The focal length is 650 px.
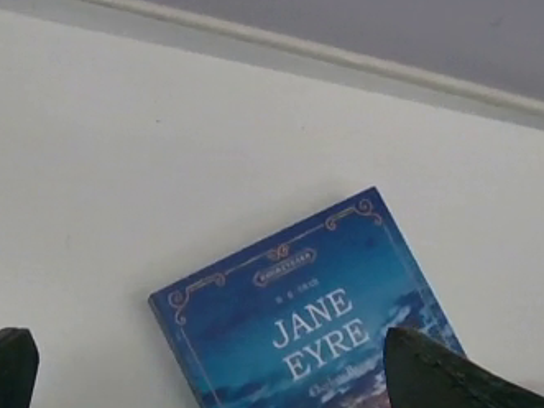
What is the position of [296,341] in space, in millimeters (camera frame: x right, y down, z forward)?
(13, 74, 340)

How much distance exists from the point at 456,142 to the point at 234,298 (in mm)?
198

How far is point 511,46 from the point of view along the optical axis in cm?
42.2

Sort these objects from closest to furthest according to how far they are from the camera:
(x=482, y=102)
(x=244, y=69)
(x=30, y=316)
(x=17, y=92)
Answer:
(x=30, y=316) < (x=17, y=92) < (x=244, y=69) < (x=482, y=102)

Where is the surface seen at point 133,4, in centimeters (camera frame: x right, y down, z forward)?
(-8.5, -12.2, 40.4)

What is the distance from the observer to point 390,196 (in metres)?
0.414

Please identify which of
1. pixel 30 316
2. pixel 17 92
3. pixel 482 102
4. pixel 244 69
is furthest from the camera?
pixel 482 102

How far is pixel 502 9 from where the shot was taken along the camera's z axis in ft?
1.268

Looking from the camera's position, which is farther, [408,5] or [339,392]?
[408,5]

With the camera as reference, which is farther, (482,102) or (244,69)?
(482,102)

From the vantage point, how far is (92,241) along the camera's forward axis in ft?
1.147

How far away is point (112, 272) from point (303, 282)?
0.105 m

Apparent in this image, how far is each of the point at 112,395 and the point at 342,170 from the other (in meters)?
0.194

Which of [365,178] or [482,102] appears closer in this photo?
[365,178]

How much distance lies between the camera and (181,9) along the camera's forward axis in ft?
1.352

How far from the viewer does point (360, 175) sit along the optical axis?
0.412m

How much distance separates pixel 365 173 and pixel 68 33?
19.9 cm

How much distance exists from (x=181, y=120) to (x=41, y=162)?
0.085m

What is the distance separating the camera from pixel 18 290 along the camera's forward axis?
33.0 cm

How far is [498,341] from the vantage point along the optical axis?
406 mm

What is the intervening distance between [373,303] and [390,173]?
9.7cm

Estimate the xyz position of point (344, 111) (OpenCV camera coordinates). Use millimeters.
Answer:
(46, -58, 423)

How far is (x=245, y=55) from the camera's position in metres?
0.416
